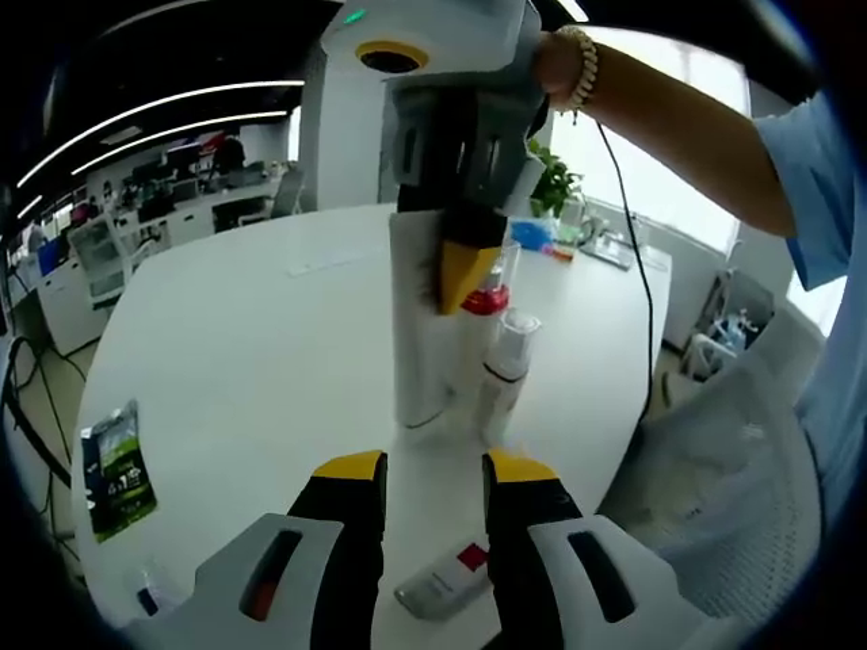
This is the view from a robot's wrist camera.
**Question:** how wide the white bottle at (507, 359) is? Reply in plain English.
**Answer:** I'd put it at 3.1 centimetres.

